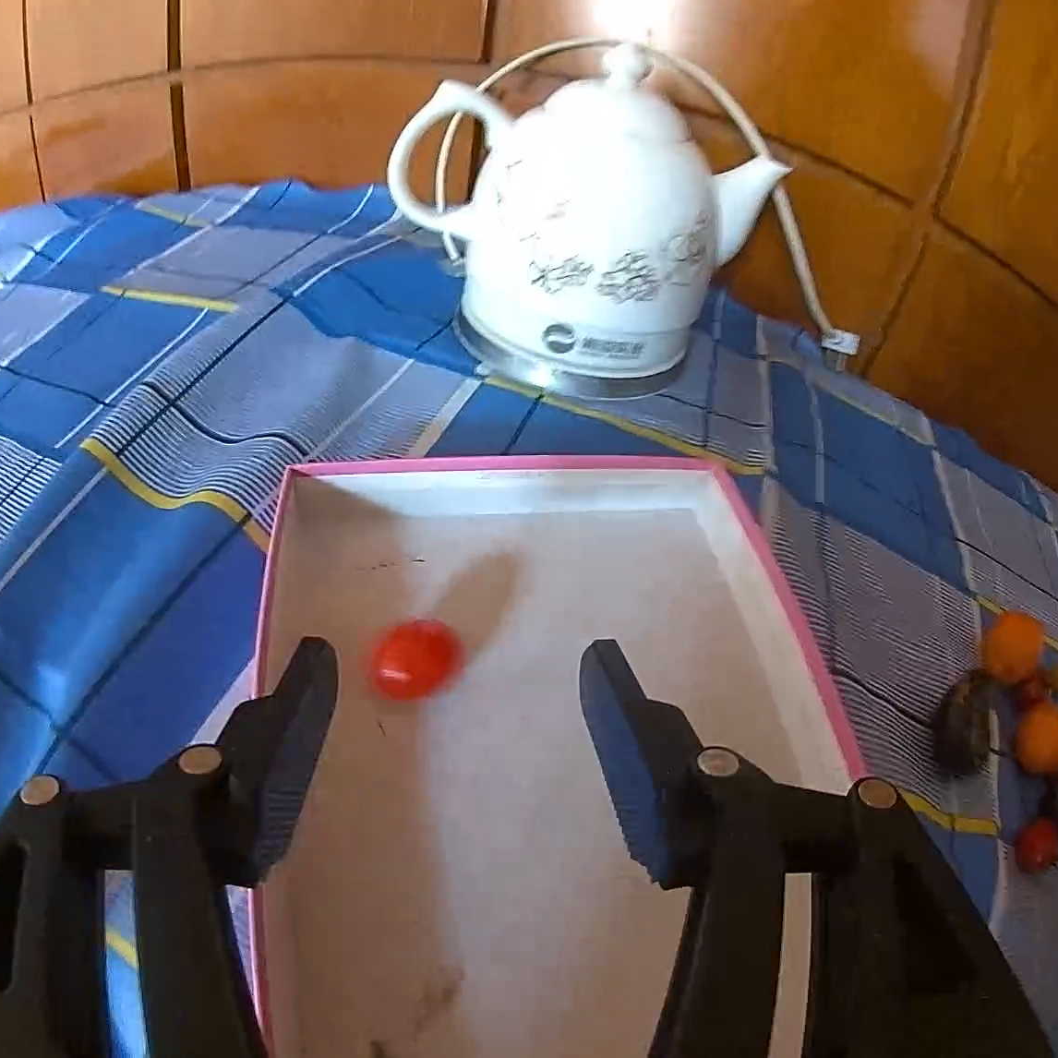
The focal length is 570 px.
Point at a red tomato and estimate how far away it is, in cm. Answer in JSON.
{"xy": [416, 655], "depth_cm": 17.1}
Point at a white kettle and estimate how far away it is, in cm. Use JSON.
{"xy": [596, 226], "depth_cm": 25.0}
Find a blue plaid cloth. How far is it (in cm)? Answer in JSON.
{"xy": [32, 460], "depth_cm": 24.9}
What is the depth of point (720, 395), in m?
0.328
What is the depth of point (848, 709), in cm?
18.0
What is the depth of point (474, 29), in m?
0.355
